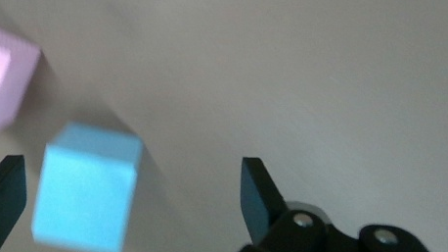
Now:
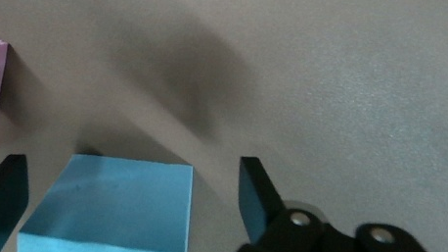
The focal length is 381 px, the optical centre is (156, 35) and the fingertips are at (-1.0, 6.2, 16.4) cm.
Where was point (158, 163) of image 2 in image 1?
[119, 132]
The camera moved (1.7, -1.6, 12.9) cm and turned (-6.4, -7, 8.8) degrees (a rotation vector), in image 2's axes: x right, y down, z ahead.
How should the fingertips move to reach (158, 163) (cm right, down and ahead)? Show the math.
Match in image 1: (119, 132)
Lens distortion: small
With the camera's turn undone = (119, 132) rotated by (6.4, 7, -8.8) degrees = (178, 89)
Shift in y = 89 − 163 = -74 px
Pixels from centre = 89 − 35 = 54 px
Depth = (focal length × move down − pixels from centre × move ahead) ÷ shift = (381 × (-1.6) − 54 × 12.9) ÷ (-74) = (-609.6 − 696.6) ÷ (-74) = -1306.2 ÷ (-74) = 17.7 cm
Right of the camera = (x − centre x) × depth ÷ focal length = (158 − 156) × 17.7 ÷ 381 = 0.1 cm
Down from the camera = (y − centre y) × depth ÷ focal length = (163 − 35) × 17.7 ÷ 381 = 5.9 cm
From the fingertips = (right, down, depth) − fingertips = (0.1, 5.9, 17.7) − (-1.0, 6.2, 16.4) = (1.1, -0.3, 1.3) cm
If I closed now, would that point be between the fingertips? maybe
